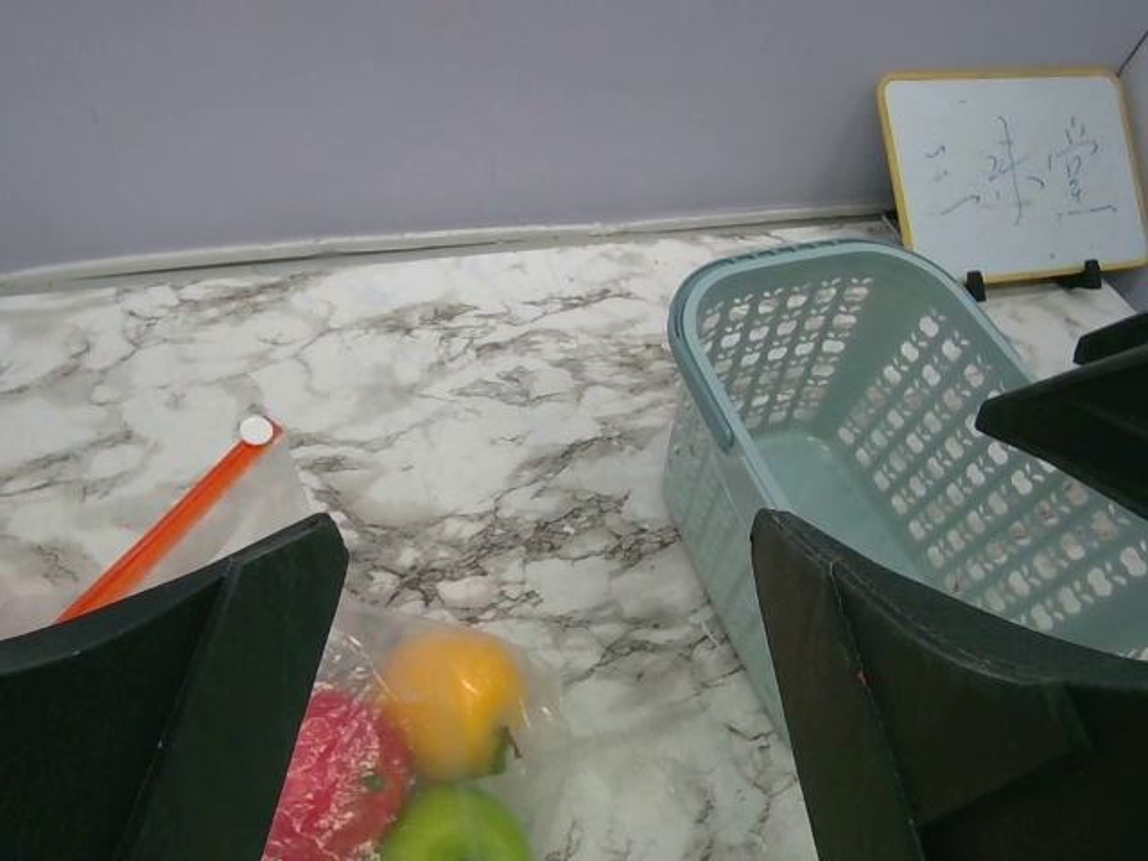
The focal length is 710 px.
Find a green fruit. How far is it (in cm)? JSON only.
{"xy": [452, 824], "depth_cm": 32.2}
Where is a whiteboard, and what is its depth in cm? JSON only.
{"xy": [1014, 169], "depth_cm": 69.6}
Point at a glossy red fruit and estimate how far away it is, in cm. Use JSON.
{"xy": [348, 775], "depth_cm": 30.0}
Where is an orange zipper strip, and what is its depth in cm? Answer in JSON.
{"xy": [201, 501], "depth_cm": 32.7}
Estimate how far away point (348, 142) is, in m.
0.589
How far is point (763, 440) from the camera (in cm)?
55.2
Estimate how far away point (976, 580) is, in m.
0.451
